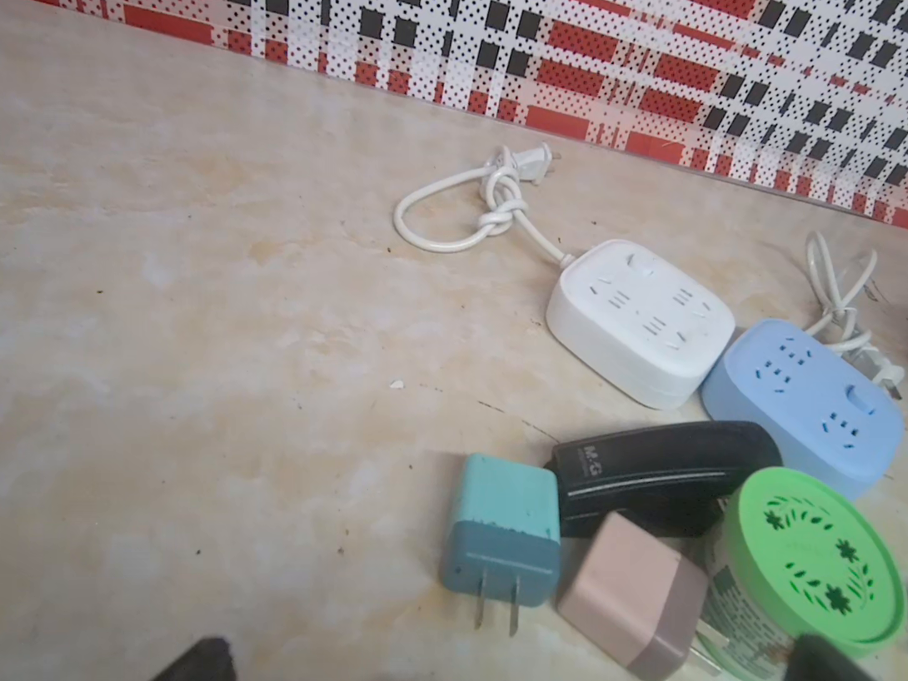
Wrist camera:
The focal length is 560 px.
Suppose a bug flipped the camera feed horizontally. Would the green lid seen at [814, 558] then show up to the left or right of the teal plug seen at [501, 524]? Left
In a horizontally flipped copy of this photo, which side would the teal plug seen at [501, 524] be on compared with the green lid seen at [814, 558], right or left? Right
